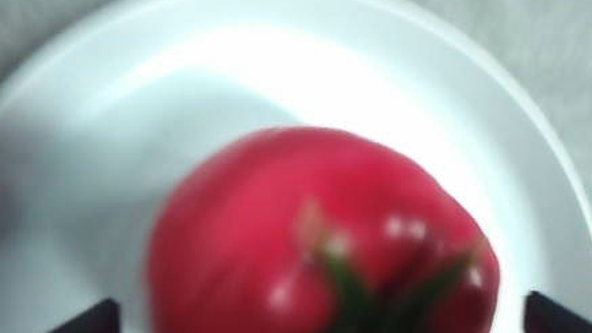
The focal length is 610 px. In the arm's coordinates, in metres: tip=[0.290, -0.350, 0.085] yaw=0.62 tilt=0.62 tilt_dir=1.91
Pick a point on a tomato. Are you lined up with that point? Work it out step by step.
Tomato: pixel (323, 305)
Where the gripper would land if it went straight down: (329, 312)
Gap right in the image ≈ -0.004 m
Gap up in the image ≈ 0.002 m
Image right, in the arm's axes = (cos(yaw), sin(yaw)) = (cos(0.62), sin(0.62)) = (0.814, 0.581)
Image up, in the arm's axes = (-sin(yaw), cos(yaw)) = (-0.581, 0.814)
Move = gap right × image right + gap up × image up = -0.004 × (0.814, 0.581) + 0.002 × (-0.581, 0.814) = (-0.004, -0.001) m
New position = tip + move = (0.290, -0.350) + (-0.004, -0.001) = (0.286, -0.351) m
Length of the move = √((-0.004)² + (-0.001)²) = 0.004 m
Lined up (within 0.02 m)? 0.004 < 0.02, so yes
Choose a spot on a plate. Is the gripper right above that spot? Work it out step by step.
Plate: pixel (58, 179)
Where the gripper would land if it went straight down: (329, 312)
Gap right in the image ≈ -0.064 m
Gap up in the image ≈ 0.036 m
Image right, in the arm's axes = (cos(yaw), sin(yaw)) = (cos(0.62), sin(0.62)) = (0.814, 0.581)
Image up, in the arm's axes = (-sin(yaw), cos(yaw)) = (-0.581, 0.814)
Move = gap right × image right + gap up × image up = -0.064 × (0.814, 0.581) + 0.036 × (-0.581, 0.814) = (-0.073, -0.008) m
New position = tip + move = (0.290, -0.350) + (-0.073, -0.008) = (0.217, -0.358) m
Length of the move = √((-0.073)² + (-0.008)²) = 0.073 m
Lined up (within 0.02 m)? 0.073 ≥ 0.02, so no
